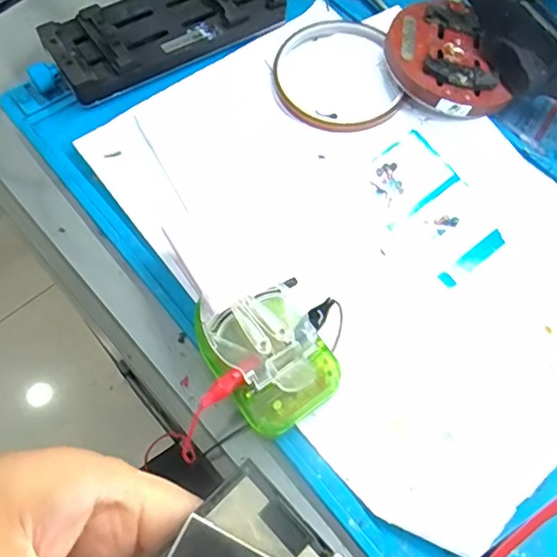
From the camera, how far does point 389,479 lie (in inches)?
10.02

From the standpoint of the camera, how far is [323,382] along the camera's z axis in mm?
259

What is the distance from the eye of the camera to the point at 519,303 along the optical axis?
0.295m

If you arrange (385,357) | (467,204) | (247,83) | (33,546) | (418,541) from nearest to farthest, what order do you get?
(33,546) → (418,541) → (385,357) → (467,204) → (247,83)

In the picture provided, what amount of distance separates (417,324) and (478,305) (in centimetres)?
3.5

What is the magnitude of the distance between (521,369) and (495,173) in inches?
4.65

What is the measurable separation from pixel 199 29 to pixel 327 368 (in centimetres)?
23.6

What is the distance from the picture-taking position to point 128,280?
0.301m

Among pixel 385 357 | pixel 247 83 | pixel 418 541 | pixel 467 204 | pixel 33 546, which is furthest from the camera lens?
pixel 247 83

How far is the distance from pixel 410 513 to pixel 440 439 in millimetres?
37

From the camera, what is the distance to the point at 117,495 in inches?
7.16

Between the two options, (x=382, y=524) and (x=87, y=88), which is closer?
(x=382, y=524)

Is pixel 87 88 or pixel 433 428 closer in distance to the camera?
pixel 433 428

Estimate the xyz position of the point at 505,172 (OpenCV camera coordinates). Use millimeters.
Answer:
(134, -63, 331)

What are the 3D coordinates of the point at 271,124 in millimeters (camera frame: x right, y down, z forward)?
(-4, -95, 345)

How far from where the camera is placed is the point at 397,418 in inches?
10.51

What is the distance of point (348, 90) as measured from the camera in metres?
0.353

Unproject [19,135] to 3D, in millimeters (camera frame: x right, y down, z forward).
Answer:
(-155, -86, 335)

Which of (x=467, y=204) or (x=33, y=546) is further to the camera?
(x=467, y=204)

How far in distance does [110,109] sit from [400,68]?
0.588 ft

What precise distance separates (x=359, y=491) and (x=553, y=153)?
0.231 metres

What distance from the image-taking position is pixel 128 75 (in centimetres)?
33.8

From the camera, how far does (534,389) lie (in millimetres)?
275
